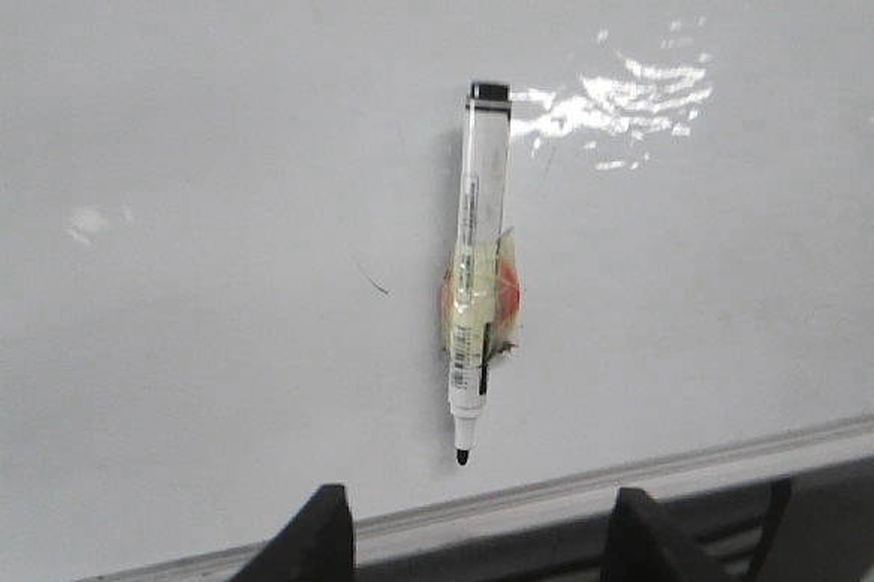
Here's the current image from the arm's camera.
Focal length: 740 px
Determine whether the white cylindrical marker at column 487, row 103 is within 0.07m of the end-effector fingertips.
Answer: no
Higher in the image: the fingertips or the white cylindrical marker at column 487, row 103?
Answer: the white cylindrical marker at column 487, row 103
